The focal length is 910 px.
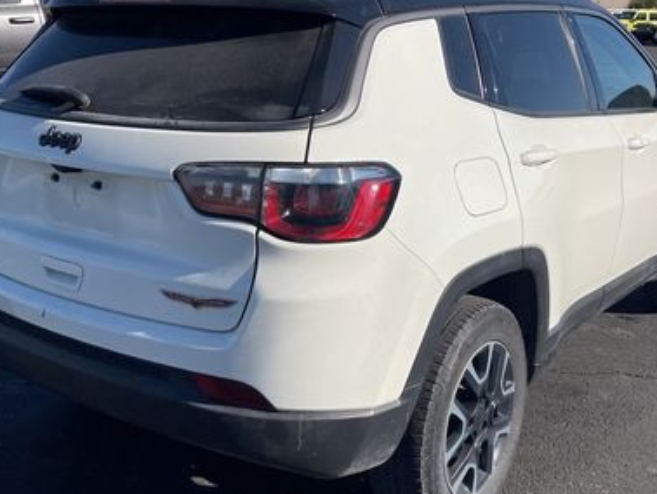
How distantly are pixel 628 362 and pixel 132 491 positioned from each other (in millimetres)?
2577

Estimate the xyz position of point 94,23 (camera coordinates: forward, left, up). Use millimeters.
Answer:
(3113, 801, 765)

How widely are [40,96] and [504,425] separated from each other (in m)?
1.96

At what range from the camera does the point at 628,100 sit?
4.16 meters

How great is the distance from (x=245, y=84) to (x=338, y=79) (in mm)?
272

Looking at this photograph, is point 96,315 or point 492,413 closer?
point 96,315

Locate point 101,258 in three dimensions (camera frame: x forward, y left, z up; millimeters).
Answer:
(2719, 672, -33)

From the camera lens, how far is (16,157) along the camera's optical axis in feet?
9.65

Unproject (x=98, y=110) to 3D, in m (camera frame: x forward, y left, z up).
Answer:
(2.81, 0.71, 0.42)

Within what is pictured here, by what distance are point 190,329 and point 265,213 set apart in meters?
0.41

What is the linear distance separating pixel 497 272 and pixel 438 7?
0.89 metres

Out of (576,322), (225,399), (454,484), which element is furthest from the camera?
(576,322)

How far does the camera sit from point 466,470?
124 inches

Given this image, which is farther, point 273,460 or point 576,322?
point 576,322

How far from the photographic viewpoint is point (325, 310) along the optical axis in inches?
96.4

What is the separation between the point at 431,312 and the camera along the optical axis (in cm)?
268

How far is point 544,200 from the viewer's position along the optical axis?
10.5 feet

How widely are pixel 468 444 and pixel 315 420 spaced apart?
83cm

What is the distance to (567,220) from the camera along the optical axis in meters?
3.39

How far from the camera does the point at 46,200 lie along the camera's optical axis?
2888 millimetres

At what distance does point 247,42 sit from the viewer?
8.87 ft

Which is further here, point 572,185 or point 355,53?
point 572,185

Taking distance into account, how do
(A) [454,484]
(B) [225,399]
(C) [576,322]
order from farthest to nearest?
(C) [576,322] → (A) [454,484] → (B) [225,399]
